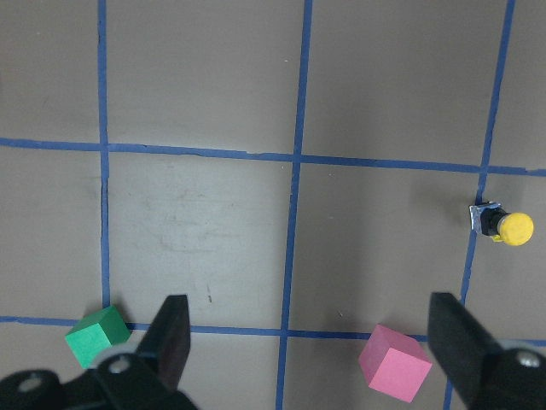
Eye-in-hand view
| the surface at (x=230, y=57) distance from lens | 18.8 in |
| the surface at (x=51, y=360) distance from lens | 21.4 in |
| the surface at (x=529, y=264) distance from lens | 21.0 in |
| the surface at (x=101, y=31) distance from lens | 18.4 in |
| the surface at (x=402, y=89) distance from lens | 19.2 in |
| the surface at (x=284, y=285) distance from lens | 20.9 in |
